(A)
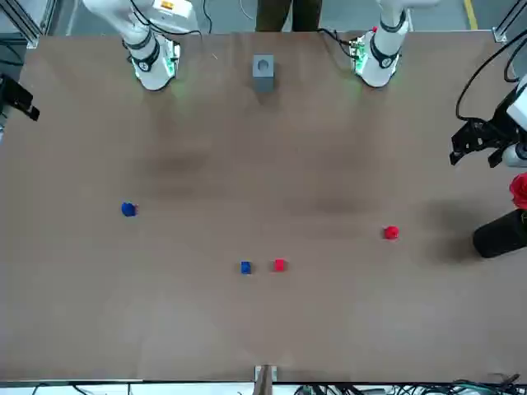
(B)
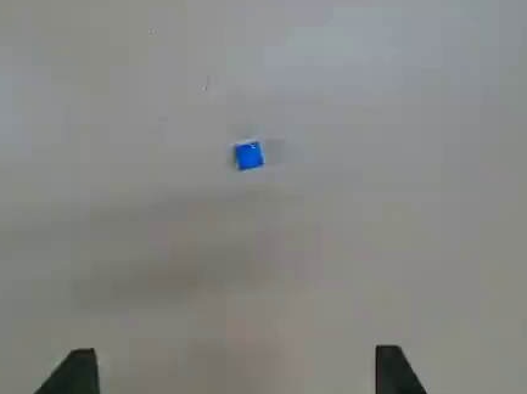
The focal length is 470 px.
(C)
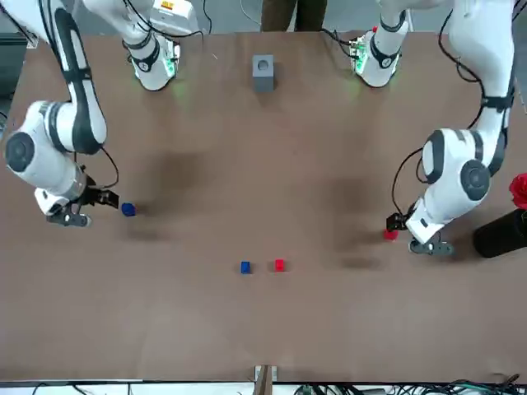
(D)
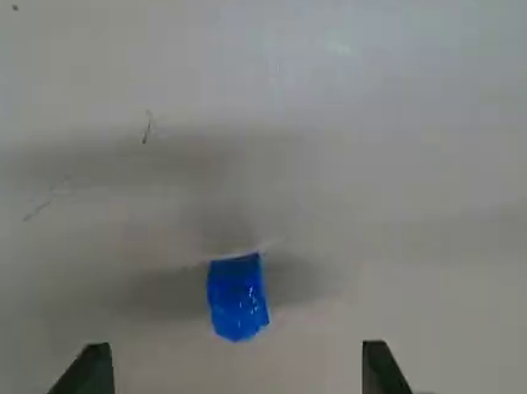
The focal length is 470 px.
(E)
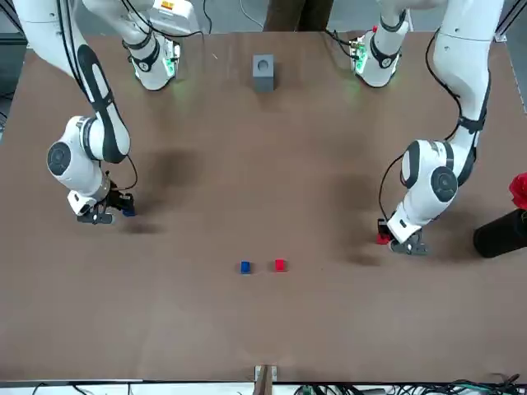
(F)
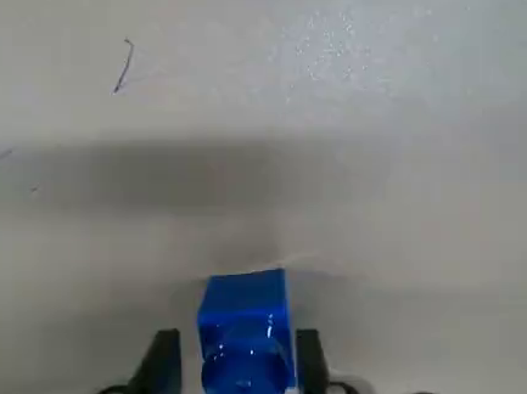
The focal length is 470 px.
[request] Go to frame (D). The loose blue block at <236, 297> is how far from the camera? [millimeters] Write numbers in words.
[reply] Two hundred forty-nine millimetres.
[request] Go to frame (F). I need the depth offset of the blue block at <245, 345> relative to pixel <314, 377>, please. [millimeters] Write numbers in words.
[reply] Twenty-two millimetres.
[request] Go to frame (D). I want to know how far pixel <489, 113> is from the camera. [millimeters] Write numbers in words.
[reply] Two hundred seventy-six millimetres.
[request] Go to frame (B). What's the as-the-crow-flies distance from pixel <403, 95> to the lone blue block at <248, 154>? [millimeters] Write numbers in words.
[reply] Two hundred twenty-five millimetres.
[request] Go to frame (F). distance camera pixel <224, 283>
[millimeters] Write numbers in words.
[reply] One hundred eighty-one millimetres.
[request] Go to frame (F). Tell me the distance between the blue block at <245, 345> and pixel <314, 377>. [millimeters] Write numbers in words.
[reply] Twenty-eight millimetres.
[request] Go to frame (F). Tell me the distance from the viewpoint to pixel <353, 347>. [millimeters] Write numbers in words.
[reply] One hundred ninety-seven millimetres.
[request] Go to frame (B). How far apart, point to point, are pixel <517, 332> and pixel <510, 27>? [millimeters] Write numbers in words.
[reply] Four hundred thirty-six millimetres.
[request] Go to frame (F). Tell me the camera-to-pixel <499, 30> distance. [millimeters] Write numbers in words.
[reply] One hundred seventy-three millimetres.
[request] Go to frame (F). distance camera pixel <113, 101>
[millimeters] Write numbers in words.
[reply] One hundred eighty-one millimetres.
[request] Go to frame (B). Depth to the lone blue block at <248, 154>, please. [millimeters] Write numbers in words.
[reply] Six hundred thirty-two millimetres.
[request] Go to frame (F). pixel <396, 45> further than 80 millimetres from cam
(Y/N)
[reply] Y.
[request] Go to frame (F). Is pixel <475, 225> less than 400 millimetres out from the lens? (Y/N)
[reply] Y.
